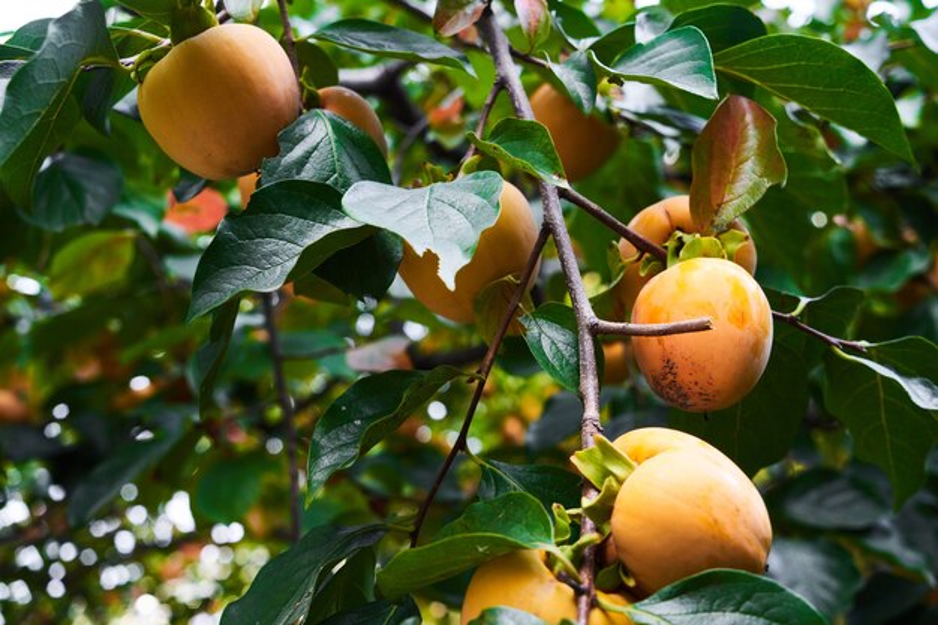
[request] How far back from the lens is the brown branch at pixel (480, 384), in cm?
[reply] The brown branch at pixel (480, 384) has a depth from the camera of 63.7 centimeters.
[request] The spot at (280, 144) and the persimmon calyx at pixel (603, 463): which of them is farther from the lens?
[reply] In terms of distance to the camera, between the spot at (280, 144) and the persimmon calyx at pixel (603, 463) the larger belongs to the spot at (280, 144).
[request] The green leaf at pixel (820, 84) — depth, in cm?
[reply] The scene depth at the green leaf at pixel (820, 84) is 71.4 centimeters.
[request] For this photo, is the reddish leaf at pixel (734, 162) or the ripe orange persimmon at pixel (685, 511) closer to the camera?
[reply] Between the reddish leaf at pixel (734, 162) and the ripe orange persimmon at pixel (685, 511), the one closer to the camera is the ripe orange persimmon.
